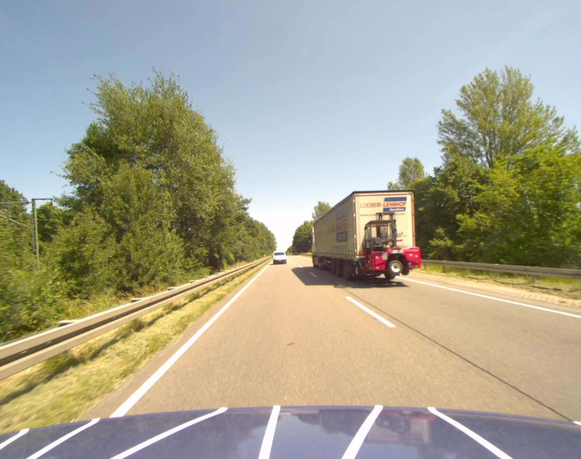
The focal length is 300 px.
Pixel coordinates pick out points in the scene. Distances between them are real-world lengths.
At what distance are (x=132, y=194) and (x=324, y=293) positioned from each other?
9256 mm

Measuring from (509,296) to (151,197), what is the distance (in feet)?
47.6

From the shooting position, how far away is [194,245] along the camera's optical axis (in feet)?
70.3

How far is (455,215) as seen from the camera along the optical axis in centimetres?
2857

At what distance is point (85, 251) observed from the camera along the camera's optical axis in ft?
28.4

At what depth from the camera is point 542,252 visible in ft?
54.0

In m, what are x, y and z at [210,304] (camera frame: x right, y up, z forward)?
(-2.64, -2.45, 9.59)

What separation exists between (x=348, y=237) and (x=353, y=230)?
2.72ft

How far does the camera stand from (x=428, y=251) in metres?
10.4

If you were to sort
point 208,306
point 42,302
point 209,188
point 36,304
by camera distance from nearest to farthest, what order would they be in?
1. point 36,304
2. point 42,302
3. point 208,306
4. point 209,188

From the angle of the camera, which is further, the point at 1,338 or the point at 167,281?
the point at 167,281

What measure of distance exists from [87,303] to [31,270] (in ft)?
5.56

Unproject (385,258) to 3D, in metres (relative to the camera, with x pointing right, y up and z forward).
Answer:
(3.41, -1.08, 11.00)

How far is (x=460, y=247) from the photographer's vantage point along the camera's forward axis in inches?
953

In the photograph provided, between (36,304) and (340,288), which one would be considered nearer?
(36,304)

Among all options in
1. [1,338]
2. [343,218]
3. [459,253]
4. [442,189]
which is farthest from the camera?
[442,189]

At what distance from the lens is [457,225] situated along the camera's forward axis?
92.7 feet

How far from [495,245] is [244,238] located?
3768cm

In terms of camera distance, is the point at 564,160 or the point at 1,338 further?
the point at 564,160

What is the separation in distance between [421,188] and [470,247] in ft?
54.4

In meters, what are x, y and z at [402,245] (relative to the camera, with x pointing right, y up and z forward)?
(4.08, -0.61, 11.22)

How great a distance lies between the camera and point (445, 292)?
10.8 metres

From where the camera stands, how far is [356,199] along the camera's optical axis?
12.4m
